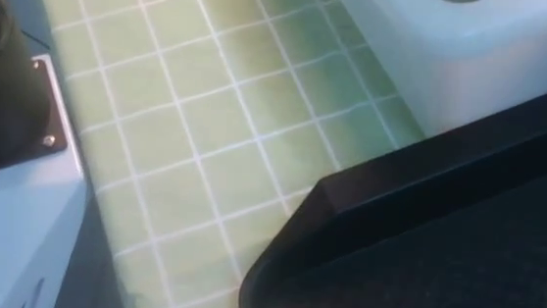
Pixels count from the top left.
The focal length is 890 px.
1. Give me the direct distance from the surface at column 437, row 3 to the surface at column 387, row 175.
approx 4.6 in
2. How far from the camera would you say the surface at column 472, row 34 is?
I'd estimate 16.3 in.
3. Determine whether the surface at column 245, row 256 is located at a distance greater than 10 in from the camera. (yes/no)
Yes.
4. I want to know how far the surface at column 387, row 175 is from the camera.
19.6 in from the camera.
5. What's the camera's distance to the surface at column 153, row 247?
The camera is 20.5 in from the surface at column 153, row 247.
